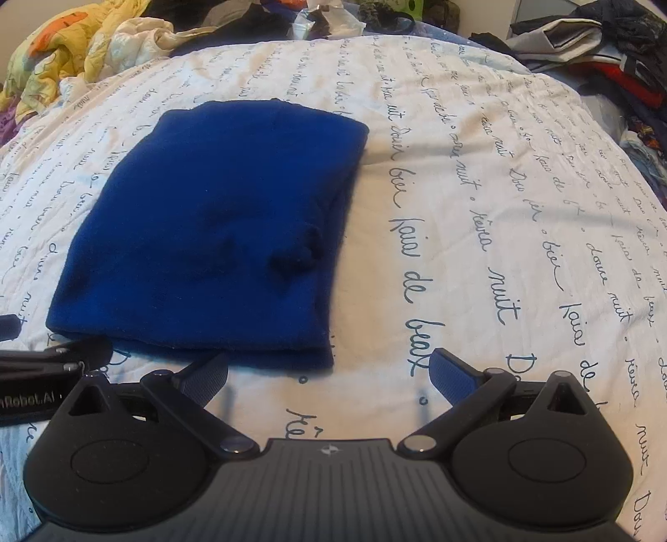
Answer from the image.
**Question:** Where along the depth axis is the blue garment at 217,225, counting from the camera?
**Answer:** ~19.0 cm.

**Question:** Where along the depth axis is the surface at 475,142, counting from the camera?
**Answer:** ~30.2 cm.

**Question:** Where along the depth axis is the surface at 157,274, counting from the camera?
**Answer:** ~17.8 cm.

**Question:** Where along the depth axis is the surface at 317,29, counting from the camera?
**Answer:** ~60.1 cm.

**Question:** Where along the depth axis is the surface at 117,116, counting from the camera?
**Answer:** ~36.4 cm.

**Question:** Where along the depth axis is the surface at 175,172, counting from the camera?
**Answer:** ~22.0 cm.

